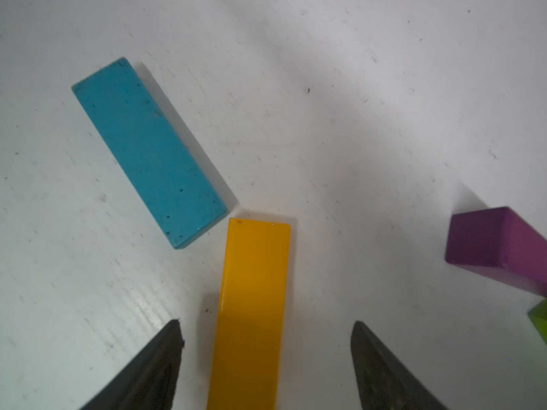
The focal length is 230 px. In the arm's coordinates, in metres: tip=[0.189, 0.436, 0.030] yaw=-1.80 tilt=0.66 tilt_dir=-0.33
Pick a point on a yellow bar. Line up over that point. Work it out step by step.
Yellow bar: pixel (251, 301)
Where the gripper would land: (262, 331)
Offset right in the image ≈ -0.005 m
Offset up in the image ≈ 0.012 m
Image right, in the arm's axes = (cos(yaw), sin(yaw)) = (cos(-1.80), sin(-1.80)) = (-0.227, -0.974)
Image up, in the arm's axes = (-sin(yaw), cos(yaw)) = (0.974, -0.227)
Move = offset right × image right + offset up × image up = -0.005 × (-0.227, -0.974) + 0.012 × (0.974, -0.227) = (0.013, 0.002) m
Target = tip + move = (0.189, 0.436) + (0.013, 0.002) = (0.202, 0.438) m
Length of the move = √(0.013² + 0.002²) = 0.013 m
Lined up already (within 0.02 m)? 0.013 < 0.02, so yes
